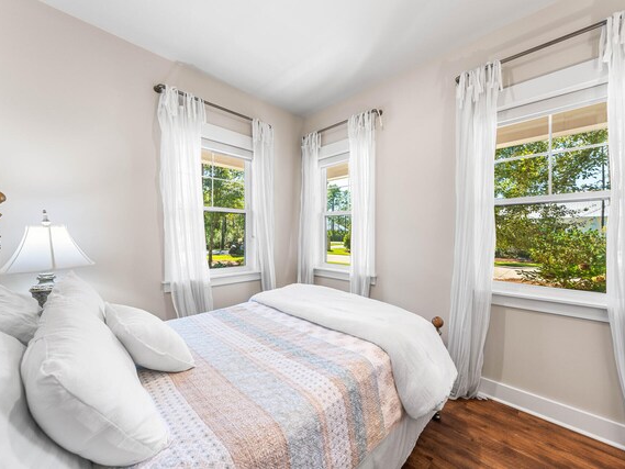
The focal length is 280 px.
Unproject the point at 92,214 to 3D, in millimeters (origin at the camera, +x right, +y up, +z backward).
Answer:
(-1652, 149, -2217)

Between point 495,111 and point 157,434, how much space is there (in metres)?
2.59

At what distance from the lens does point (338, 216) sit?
11.2 feet

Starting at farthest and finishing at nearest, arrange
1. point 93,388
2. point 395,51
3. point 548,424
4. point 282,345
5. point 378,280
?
point 378,280
point 395,51
point 548,424
point 282,345
point 93,388

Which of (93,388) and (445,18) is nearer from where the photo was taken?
(93,388)

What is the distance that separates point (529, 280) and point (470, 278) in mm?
446

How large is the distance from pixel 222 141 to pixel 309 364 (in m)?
2.43

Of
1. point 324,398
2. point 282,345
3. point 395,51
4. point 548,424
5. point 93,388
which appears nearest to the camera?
point 93,388

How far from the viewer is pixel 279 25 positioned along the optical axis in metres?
2.13

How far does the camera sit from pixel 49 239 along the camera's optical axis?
176 cm

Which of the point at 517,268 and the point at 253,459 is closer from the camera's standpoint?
the point at 253,459

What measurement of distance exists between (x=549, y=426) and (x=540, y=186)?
5.40ft

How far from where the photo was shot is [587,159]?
178cm

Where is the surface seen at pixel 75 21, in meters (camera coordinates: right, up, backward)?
(-1.73, 1.56, -2.15)

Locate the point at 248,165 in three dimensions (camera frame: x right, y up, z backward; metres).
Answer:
(-0.72, 0.79, -3.25)

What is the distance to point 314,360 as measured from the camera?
4.29ft

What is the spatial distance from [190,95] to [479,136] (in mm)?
2482

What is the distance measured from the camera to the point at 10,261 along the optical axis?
1665 mm

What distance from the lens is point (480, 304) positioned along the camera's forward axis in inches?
80.5

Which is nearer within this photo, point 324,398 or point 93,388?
point 93,388

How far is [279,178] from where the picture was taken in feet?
11.3

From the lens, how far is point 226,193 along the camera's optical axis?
3.11 meters

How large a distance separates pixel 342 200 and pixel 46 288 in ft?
8.62
